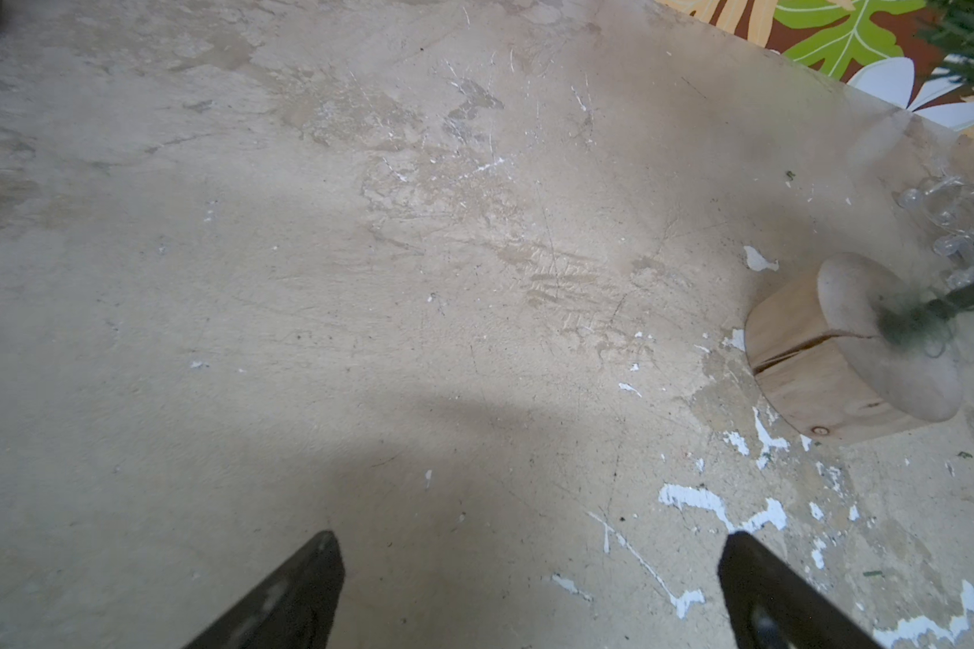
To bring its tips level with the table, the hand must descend 63 mm.
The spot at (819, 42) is 17 mm above the table.
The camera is 166 mm above the table.
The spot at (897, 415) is 47 mm above the table.
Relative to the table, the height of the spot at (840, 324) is 51 mm.
